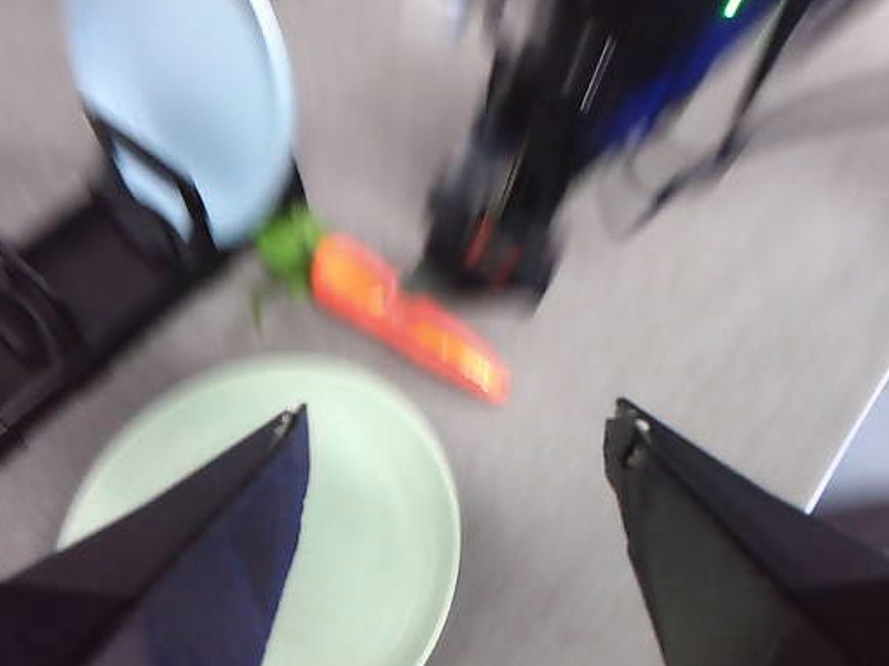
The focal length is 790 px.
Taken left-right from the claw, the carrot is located 34 mm left.
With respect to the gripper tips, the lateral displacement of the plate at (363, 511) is 52 mm left.
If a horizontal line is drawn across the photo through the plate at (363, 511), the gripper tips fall above it.
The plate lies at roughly 425 mm from the camera.
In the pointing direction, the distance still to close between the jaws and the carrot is 320 mm.
